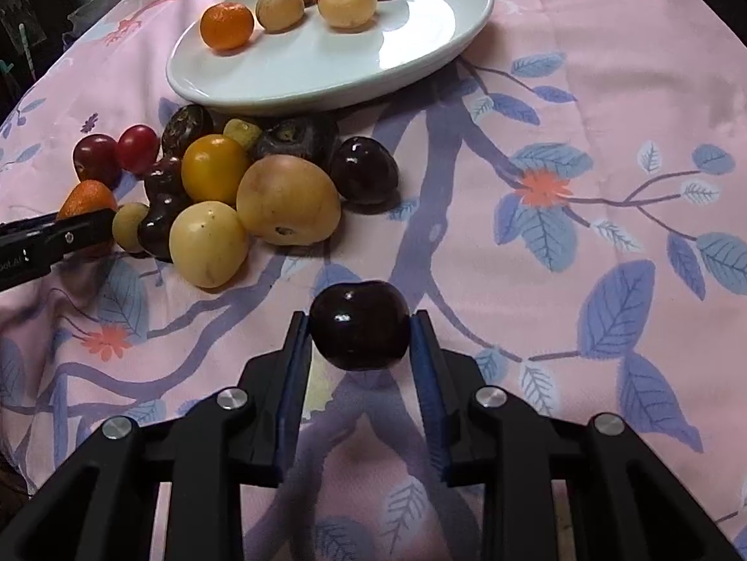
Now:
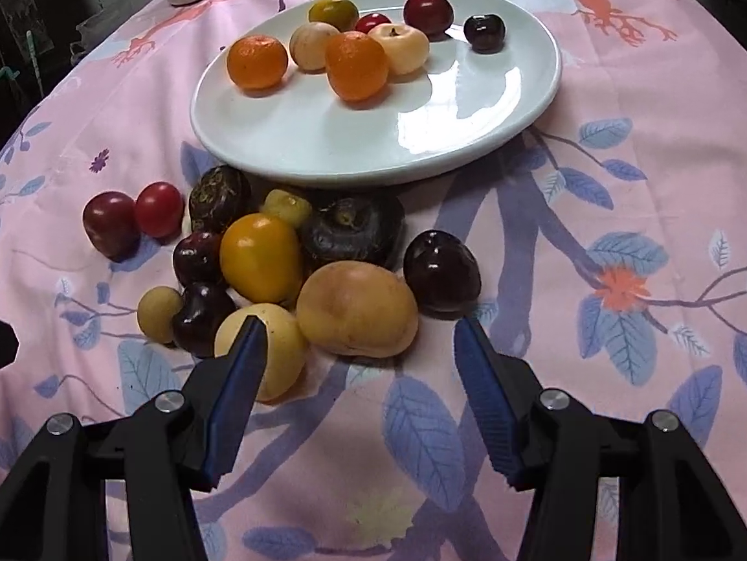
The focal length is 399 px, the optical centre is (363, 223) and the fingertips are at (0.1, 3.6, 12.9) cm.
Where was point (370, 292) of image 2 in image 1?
[289, 172]
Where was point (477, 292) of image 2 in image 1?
[394, 187]
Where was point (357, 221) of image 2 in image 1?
[295, 136]
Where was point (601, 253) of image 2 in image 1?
[524, 160]
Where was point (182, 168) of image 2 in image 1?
[160, 118]
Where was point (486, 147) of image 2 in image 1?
[416, 72]
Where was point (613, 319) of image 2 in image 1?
[531, 213]
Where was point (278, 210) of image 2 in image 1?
[233, 134]
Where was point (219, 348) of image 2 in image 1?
[172, 242]
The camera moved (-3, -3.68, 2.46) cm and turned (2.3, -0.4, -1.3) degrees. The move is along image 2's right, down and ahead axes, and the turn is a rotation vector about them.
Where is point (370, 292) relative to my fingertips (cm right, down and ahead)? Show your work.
Match in image 1: (289, 172)
Lens distortion: small
With the camera's turn undone = (289, 172) rotated by (-2.3, 0.4, 1.3) degrees = (293, 187)
Shift in y = 187 − 292 = -105 px
Pixels from centre = 187 − 223 = -36 px
Depth = (focal length × move down − pixels from centre × move ahead) / shift = (399 × (-3.68) − (-36) × 2.46) / (-105) = (-1468.32 − (-88.56)) / (-105) = -1379.76 / (-105) = 13.1 cm
Right of the camera = (x − centre x) × depth / focal length = (370 − 363) × 13.1 / 399 = 0.2 cm
Down from the camera = (y − centre y) × depth / focal length = (292 − 223) × 13.1 / 399 = 2.3 cm
From the fingertips = (right, down, depth) − fingertips = (0.2, 2.3, 13.1) − (0.1, 3.6, 12.9) = (0.1, -1.3, 0.2) cm
Between the fingers? maybe
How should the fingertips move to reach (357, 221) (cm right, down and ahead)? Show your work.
Match in image 1: (295, 136)
Lens distortion: small
With the camera's turn undone = (295, 136) rotated by (-2.3, 0.4, 1.3) degrees = (300, 151)
Shift in y = 151 − 221 = -70 px
Pixels from centre = 151 − 223 = -72 px
Depth = (focal length × move down − pixels from centre × move ahead) / shift = (399 × (-3.68) − (-72) × 2.46) / (-70) = (-1468.32 − (-177.12)) / (-70) = -1291.2 / (-70) = 18.4 cm
Right of the camera = (x − centre x) × depth / focal length = (357 − 363) × 18.4 / 399 = -0.3 cm
Down from the camera = (y − centre y) × depth / focal length = (221 − 223) × 18.4 / 399 = -0.1 cm
From the fingertips = (right, down, depth) − fingertips = (-0.3, -0.1, 18.4) − (0.1, 3.6, 12.9) = (-0.4, -3.7, 5.5) cm
Between the fingers? no
